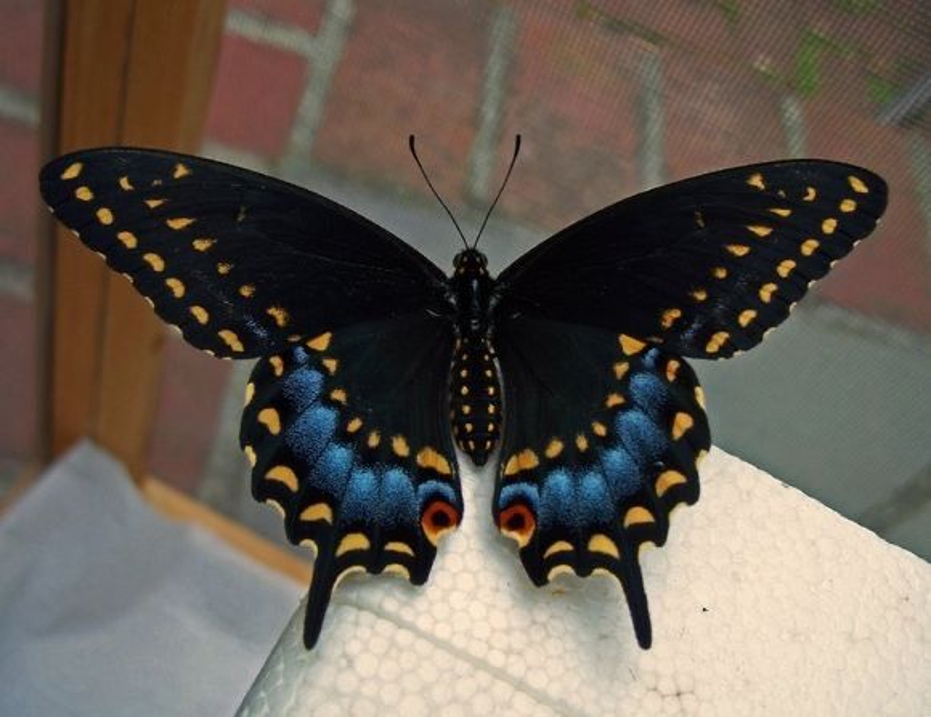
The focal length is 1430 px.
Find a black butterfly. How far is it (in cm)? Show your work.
Pixel: (471, 347)
Endpoints: (60, 218), (760, 340)
Size in the image = √((760 − 60)² + (340 − 218)²) = 711 px
Real size ≈ 7.5 cm
Depth = focal length × real size / size in the image = 1430 × 7.5 / 711 = 15.1 cm
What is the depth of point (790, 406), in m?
0.199
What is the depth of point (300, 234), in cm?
15.7
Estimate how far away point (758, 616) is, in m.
0.142
